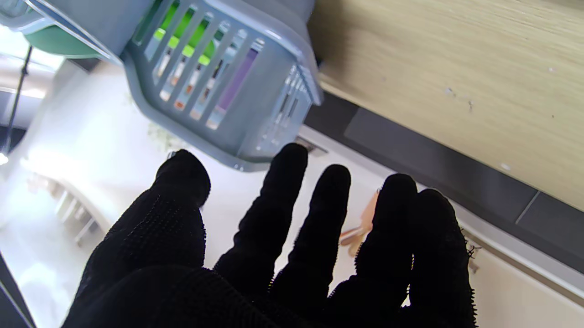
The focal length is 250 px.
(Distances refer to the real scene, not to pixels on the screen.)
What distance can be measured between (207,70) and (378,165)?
1.473ft

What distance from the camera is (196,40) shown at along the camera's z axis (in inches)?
9.86

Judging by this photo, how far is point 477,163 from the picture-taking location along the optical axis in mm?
480

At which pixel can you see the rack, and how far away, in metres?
(228, 82), 0.246 metres

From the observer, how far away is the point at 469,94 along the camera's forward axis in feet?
0.898

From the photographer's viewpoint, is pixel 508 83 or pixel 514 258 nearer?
pixel 508 83

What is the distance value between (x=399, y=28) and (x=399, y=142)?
36.1cm

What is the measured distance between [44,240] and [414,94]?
1.311 meters

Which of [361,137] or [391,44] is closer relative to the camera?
[391,44]

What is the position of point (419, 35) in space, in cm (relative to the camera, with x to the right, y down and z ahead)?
(12.5, -12.3, 22.8)

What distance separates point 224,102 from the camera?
0.810ft

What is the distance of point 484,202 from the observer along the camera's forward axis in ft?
1.554

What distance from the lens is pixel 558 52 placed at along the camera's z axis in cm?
16.3

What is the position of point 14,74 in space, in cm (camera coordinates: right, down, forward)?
(-243.3, -85.4, 220.2)

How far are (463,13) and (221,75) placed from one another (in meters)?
0.205

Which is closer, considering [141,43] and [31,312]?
[141,43]

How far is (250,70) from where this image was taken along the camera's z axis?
0.797ft

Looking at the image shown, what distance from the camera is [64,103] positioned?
3.092 ft
